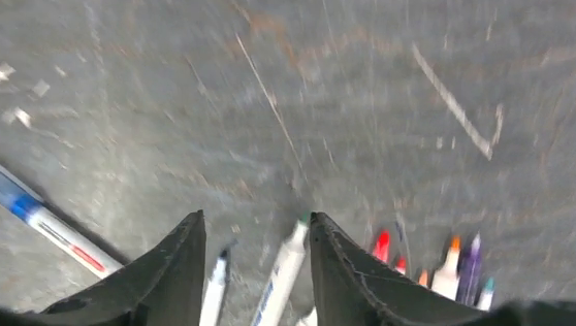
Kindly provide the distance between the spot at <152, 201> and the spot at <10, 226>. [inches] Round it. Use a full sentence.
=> The spot at <10, 226> lies at a distance from the spot at <152, 201> of about 3 inches.
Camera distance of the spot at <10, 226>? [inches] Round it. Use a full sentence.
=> Measured from the camera, the spot at <10, 226> is 9 inches away.
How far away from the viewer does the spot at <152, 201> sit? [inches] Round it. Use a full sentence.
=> Looking through the camera, the spot at <152, 201> is about 9 inches away.
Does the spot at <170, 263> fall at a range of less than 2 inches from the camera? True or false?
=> False
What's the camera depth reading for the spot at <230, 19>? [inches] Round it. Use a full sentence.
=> The z-distance from the camera to the spot at <230, 19> is 9 inches.
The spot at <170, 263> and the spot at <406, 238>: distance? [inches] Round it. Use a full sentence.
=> From the spot at <170, 263> to the spot at <406, 238> it is 7 inches.
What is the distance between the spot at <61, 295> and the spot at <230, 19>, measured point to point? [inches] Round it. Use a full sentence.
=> The spot at <61, 295> and the spot at <230, 19> are 7 inches apart.
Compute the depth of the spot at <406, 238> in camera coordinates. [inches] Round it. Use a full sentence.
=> The distance between the lens and the spot at <406, 238> is 9 inches.
